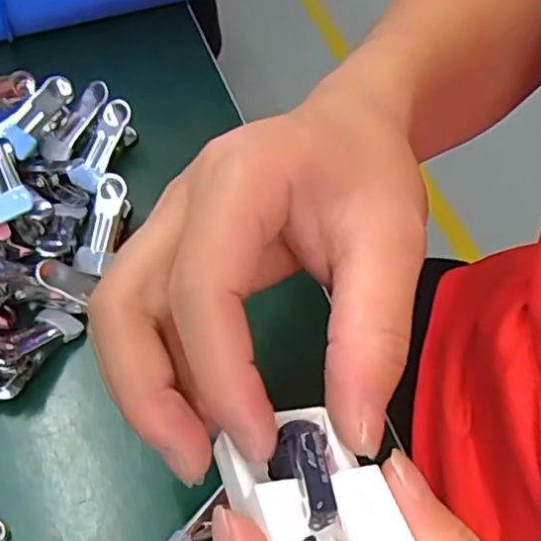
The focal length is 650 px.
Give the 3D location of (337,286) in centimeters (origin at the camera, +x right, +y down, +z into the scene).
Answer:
(1.9, 0.5, 18.7)

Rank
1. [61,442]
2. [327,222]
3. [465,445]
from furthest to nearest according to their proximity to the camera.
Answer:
[465,445] > [61,442] > [327,222]

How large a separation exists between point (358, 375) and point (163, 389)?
0.167ft

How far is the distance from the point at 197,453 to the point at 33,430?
0.140 meters

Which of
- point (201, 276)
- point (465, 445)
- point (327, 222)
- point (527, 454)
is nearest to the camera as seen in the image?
point (201, 276)

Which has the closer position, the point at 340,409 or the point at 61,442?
the point at 340,409

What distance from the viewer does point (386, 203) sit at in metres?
0.190

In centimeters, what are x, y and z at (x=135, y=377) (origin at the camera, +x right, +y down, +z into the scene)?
(-3.5, 2.8, 16.1)

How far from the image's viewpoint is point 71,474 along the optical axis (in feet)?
0.858

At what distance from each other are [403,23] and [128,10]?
204 mm

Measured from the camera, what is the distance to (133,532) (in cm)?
25.0

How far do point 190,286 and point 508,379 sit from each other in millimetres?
256

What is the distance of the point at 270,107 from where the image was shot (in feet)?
5.376

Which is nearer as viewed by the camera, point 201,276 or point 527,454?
point 201,276

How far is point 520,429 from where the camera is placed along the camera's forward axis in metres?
0.344

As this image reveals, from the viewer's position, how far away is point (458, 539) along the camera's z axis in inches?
6.19

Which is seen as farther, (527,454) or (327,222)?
(527,454)

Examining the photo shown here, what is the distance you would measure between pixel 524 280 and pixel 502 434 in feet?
0.303

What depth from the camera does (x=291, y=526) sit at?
148mm

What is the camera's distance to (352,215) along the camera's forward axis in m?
0.188

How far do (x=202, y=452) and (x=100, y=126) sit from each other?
23.7 centimetres

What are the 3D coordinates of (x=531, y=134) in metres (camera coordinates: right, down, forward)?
(0.165, -0.085, 0.444)

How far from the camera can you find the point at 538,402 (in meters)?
0.341
